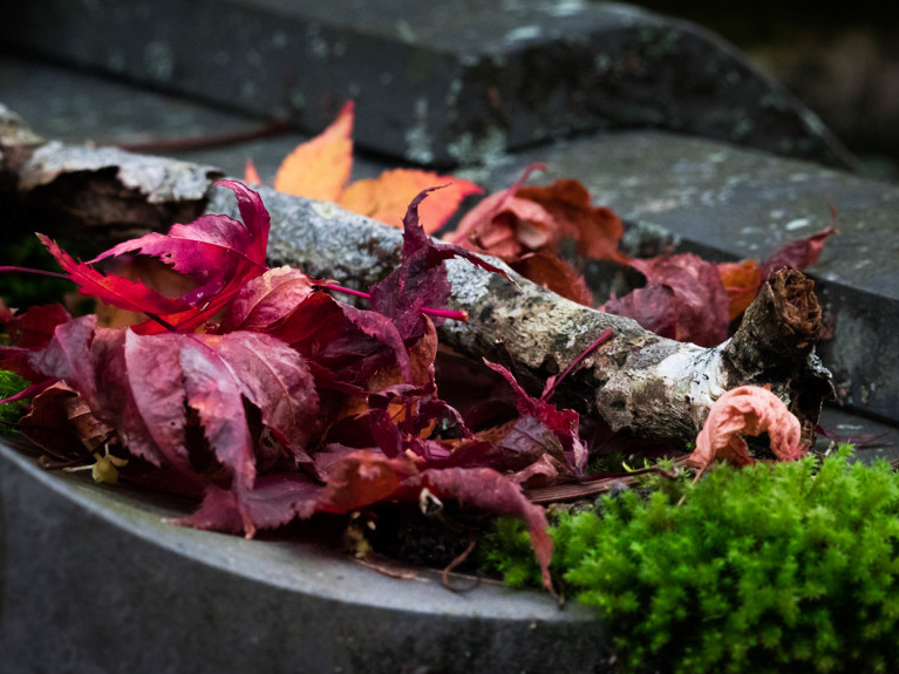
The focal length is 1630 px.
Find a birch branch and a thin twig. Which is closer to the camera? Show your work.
Birch branch: at (567, 328), depth: about 43.9 cm
Thin twig: at (204, 141), depth: about 69.1 cm
Compare the depths: 43.9 < 69.1
Answer: birch branch
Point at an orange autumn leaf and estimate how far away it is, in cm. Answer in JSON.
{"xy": [366, 195], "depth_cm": 51.7}
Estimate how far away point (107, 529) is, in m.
0.359
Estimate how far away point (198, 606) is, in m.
0.362
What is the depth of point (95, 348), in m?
0.388
